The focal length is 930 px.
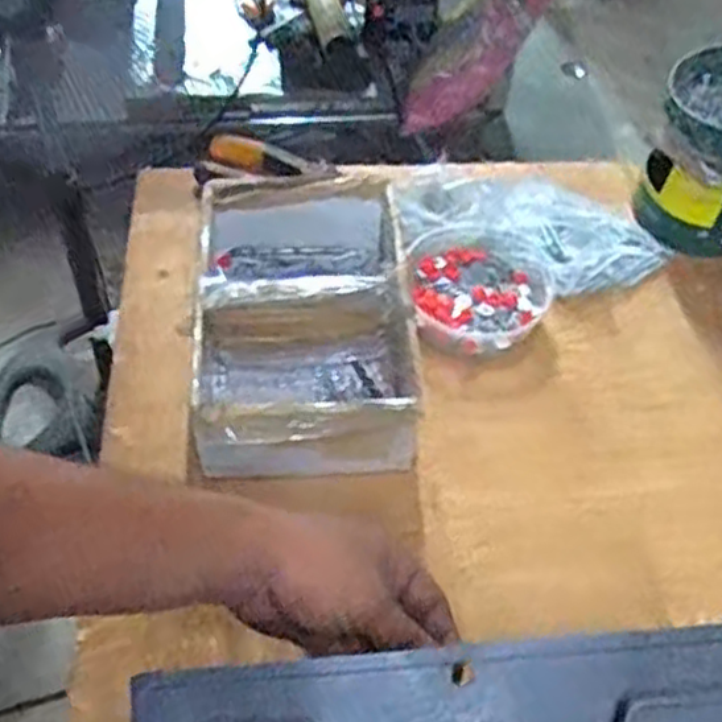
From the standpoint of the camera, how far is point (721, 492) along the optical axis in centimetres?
65.3

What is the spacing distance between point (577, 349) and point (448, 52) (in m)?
1.195

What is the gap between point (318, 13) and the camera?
1871 mm

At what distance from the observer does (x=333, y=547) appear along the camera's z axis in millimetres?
467

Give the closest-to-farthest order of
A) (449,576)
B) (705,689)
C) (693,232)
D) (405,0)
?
(705,689) < (449,576) < (693,232) < (405,0)

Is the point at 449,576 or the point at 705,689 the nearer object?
the point at 705,689

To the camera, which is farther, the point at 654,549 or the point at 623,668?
the point at 654,549

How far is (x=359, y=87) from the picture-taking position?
1922 millimetres

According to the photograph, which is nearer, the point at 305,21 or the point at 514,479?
the point at 514,479

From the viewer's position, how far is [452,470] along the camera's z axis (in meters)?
0.648

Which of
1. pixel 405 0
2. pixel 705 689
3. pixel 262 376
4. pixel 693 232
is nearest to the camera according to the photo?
pixel 705 689

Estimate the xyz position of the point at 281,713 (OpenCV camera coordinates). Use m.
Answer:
(-0.035, 0.156, 0.416)

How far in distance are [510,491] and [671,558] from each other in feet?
0.360

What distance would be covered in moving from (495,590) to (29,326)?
1.366m

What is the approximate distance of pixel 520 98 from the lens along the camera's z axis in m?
2.230

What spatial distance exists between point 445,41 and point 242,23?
562 millimetres

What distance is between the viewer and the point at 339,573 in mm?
472

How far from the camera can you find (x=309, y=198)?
2.357 feet

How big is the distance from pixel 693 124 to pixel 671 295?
0.445 feet

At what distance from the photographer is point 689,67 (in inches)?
29.55

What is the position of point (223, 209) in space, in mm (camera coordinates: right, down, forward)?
(-106, -117, 707)

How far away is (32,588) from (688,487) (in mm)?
444

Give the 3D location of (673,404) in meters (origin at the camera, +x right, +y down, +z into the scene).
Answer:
(0.227, 0.031, 0.692)
